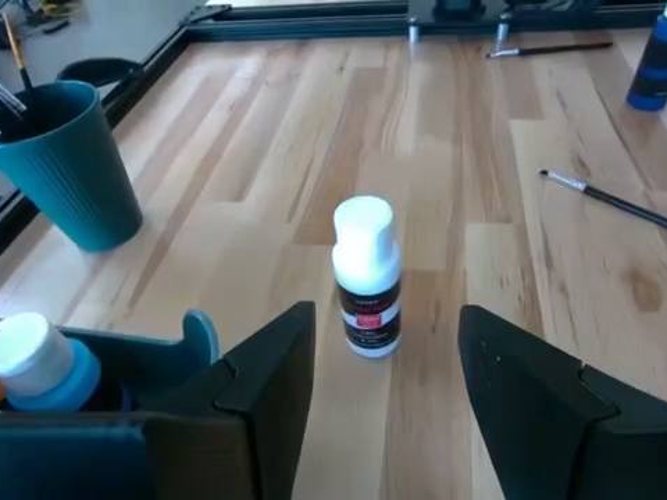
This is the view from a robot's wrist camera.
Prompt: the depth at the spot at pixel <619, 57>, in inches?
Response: about 18.8 in

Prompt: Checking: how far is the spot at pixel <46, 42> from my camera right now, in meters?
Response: about 3.126 m

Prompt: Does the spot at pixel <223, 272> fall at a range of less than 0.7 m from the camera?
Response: yes

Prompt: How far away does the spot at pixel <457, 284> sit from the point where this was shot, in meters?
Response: about 0.296 m

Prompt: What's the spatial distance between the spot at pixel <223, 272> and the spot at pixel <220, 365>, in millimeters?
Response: about 261 mm

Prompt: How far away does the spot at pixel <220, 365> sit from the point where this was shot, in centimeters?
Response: about 7.3 cm

